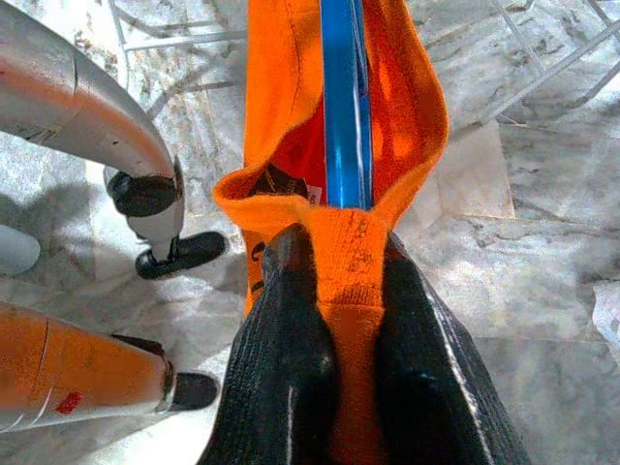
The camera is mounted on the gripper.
How far does the surface at (223, 57) lie from the point of view of this shot? Reply in plain English.

Around 102.0 cm.

Compute the depth of the blue bar located at (339, 108) in camera coordinates. Reply in plain English.

Around 9.9 cm.

Camera-to-surface at (36, 222) range? Reply in plain English.

It's roughly 81.2 cm from the lens.

distance camera the surface at (606, 204)
Reply in plain English.

Close to 101.8 cm.

Compute the depth difference, the surface at (47, 264) minus the surface at (348, 230). Reply in plain English.

72.0 cm farther.

The surface at (16, 245) — depth? Reply in plain English.

It's 73.5 cm away.

